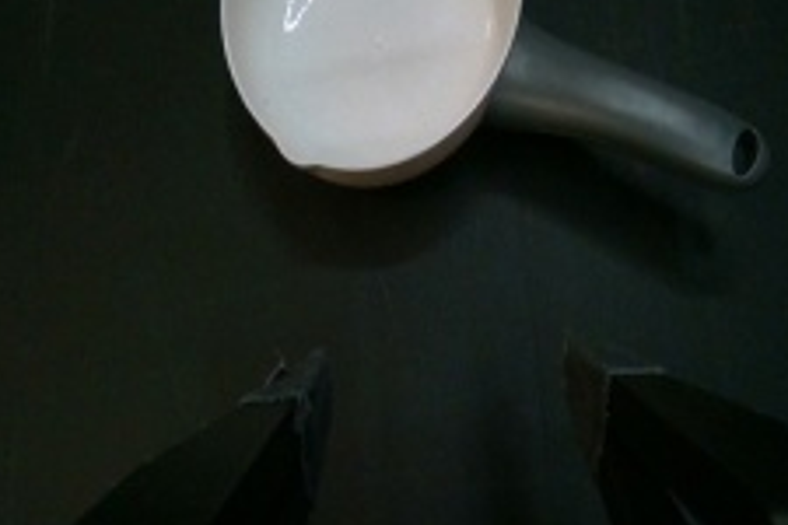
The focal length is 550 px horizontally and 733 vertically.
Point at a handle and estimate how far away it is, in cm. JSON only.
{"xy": [548, 85], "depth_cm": 18.2}
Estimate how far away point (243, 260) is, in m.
0.205
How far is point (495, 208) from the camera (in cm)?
20.0
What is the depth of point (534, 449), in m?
0.179
